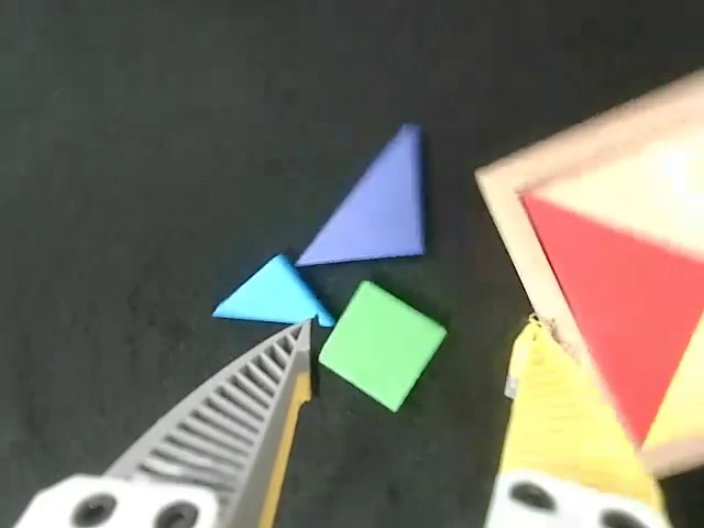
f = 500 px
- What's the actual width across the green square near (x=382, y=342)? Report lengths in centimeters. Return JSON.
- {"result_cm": 3.4}
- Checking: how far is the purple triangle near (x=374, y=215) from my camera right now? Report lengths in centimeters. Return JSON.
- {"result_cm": 17.9}
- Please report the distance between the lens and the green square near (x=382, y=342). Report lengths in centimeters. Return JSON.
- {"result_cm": 17.8}
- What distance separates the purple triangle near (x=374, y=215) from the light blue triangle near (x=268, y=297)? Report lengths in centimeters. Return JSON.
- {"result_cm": 4.9}
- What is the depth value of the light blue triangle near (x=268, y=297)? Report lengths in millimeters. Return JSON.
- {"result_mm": 185}
